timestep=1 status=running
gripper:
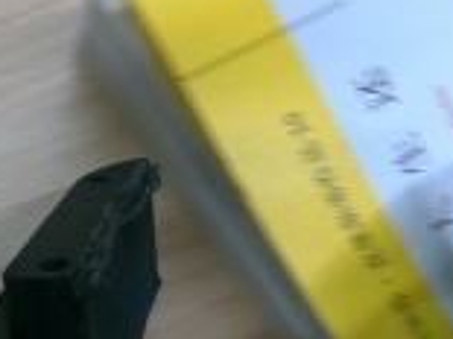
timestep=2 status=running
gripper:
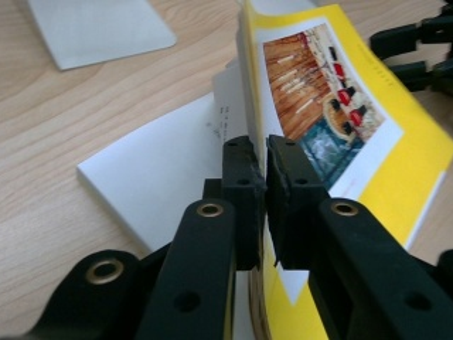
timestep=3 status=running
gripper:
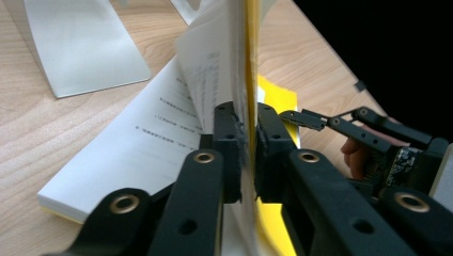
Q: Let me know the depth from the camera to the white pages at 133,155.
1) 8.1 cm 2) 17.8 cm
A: 2)
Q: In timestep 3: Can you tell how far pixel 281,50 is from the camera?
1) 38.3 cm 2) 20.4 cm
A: 1)
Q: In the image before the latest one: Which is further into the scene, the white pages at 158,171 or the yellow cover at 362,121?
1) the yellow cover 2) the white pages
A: 1)
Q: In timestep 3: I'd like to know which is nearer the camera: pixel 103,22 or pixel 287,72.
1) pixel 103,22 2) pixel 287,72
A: 1)
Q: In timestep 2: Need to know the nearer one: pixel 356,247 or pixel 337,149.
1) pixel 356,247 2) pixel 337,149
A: 1)
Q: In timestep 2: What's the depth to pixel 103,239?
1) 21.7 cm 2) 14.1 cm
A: 2)
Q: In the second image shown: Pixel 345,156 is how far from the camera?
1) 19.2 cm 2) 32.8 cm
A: 1)
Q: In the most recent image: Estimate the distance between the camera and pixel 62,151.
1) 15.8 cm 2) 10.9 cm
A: 1)
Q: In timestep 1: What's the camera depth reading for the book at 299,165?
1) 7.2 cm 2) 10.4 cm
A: 2)
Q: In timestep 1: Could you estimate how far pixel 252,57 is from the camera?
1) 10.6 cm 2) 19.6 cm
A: 1)
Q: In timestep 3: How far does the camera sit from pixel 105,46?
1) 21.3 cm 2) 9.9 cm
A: 1)
